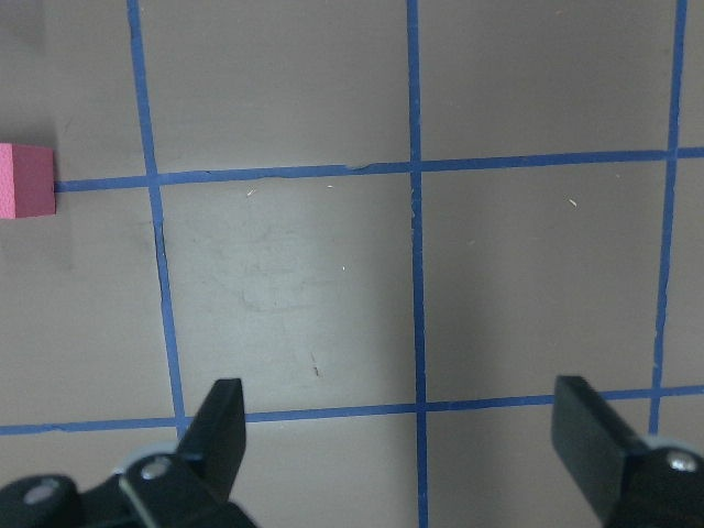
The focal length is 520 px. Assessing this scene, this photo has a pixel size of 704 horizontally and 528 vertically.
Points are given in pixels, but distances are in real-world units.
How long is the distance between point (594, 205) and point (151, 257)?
1.377 feet

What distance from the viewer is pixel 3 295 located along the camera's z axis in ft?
1.59

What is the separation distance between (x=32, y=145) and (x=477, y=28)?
1.347ft

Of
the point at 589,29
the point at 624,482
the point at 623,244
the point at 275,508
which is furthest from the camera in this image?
the point at 275,508

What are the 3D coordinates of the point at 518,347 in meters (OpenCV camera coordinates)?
(0.156, 0.084, 0.510)

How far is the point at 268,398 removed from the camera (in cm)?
51.2

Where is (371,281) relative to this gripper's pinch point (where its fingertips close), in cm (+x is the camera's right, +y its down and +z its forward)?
(-0.2, -2.1, 33.4)

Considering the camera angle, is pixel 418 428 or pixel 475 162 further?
pixel 418 428

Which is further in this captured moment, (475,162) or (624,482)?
(475,162)

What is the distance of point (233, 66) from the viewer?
17.83 inches

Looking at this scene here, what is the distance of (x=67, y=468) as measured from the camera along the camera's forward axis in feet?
1.70

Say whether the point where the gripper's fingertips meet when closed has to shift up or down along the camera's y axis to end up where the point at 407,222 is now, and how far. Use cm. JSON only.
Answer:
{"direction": "up", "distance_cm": 7.6}

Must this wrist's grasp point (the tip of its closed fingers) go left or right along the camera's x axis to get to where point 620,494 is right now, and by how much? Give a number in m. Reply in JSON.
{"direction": "right", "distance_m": 0.029}

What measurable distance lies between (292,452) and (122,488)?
18.00 inches

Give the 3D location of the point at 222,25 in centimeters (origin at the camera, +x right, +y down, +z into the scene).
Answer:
(-12.0, -20.5, 44.6)

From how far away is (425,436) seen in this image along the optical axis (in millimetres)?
525

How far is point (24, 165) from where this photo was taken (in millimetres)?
422

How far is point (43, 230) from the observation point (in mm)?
474

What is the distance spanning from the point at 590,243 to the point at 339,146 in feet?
0.84

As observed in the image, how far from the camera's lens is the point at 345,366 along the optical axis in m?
0.51

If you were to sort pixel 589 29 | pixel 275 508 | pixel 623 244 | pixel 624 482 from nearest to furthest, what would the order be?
pixel 624 482, pixel 589 29, pixel 623 244, pixel 275 508

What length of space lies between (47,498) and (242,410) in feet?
0.19

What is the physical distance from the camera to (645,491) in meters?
0.09

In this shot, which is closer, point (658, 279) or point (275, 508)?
point (658, 279)

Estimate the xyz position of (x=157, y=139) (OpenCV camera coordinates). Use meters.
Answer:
(-0.183, -0.111, 0.462)

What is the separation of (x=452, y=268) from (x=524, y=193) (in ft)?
0.32

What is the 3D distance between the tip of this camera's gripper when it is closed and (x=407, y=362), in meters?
0.36
